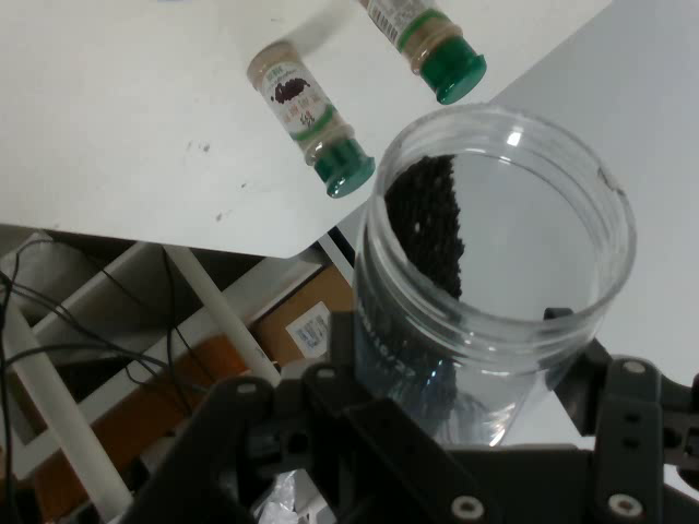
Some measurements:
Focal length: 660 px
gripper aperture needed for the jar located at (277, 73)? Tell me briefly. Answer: To fit around the jar located at (277, 73), the fingers should spread 3.4 cm.
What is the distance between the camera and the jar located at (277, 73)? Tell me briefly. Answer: The jar located at (277, 73) sits 42.5 cm from the camera.
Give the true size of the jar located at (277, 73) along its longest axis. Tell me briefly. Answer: Measured along its longest side, the jar located at (277, 73) is about 10.7 cm.
